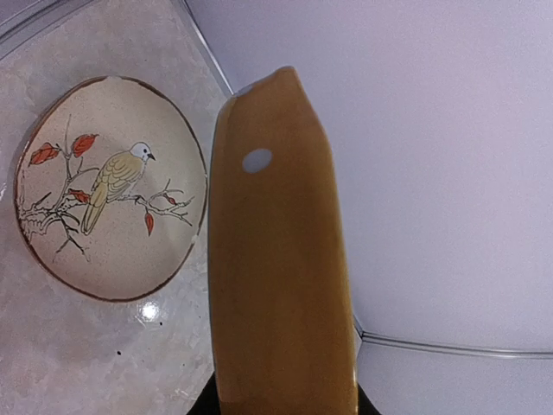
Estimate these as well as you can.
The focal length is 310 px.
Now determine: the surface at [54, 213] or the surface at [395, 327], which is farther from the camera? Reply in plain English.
Farther: the surface at [395, 327]
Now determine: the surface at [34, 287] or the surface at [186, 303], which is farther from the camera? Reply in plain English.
Farther: the surface at [186, 303]
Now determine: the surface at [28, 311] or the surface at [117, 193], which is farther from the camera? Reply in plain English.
Farther: the surface at [117, 193]
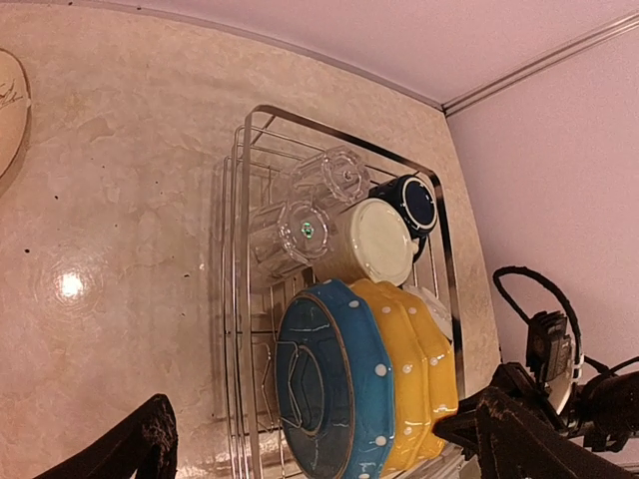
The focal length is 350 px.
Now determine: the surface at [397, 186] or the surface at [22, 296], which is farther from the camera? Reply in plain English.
Farther: the surface at [397, 186]
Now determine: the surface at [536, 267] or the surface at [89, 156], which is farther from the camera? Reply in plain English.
Farther: the surface at [536, 267]
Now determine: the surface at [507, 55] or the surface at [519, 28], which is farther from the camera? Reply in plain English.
Farther: the surface at [507, 55]
